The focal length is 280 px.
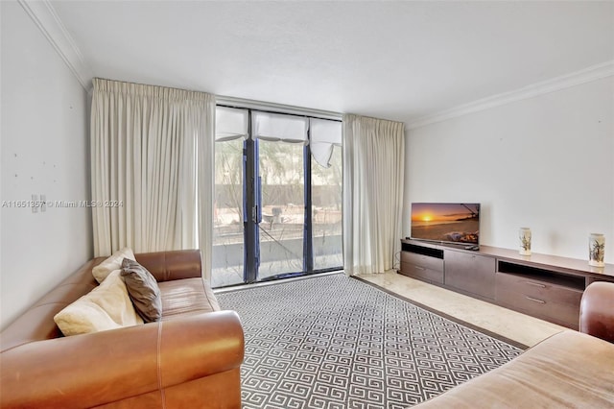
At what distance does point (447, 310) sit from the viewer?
3029 millimetres

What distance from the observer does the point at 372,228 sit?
4.49 m

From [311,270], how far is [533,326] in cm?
273

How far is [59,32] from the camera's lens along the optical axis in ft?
6.61

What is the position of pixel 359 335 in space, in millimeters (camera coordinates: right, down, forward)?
(466, 1166, 2482)

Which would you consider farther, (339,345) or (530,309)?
(530,309)

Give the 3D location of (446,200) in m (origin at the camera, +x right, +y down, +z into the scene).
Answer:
(2.13, -0.07, 4.26)

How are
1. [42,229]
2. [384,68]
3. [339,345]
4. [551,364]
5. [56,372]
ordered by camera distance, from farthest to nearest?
[384,68]
[339,345]
[42,229]
[551,364]
[56,372]

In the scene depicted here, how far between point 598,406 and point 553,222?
106 inches

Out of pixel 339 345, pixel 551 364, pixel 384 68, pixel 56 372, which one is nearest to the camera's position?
pixel 56 372

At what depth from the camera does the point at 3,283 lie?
1348 millimetres

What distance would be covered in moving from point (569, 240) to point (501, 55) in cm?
209

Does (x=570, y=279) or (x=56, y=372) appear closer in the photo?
(x=56, y=372)

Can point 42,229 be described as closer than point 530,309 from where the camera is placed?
Yes

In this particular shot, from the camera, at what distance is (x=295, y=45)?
233cm

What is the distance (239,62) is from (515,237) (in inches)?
148

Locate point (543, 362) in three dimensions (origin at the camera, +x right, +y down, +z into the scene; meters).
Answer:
(1.12, 0.75, 1.32)

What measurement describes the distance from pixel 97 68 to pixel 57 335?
2.56 metres

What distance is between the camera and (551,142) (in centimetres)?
313

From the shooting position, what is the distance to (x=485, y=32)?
2.15 m

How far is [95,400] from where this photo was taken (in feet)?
3.35

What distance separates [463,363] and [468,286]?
165 centimetres

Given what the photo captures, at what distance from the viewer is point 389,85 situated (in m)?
3.21
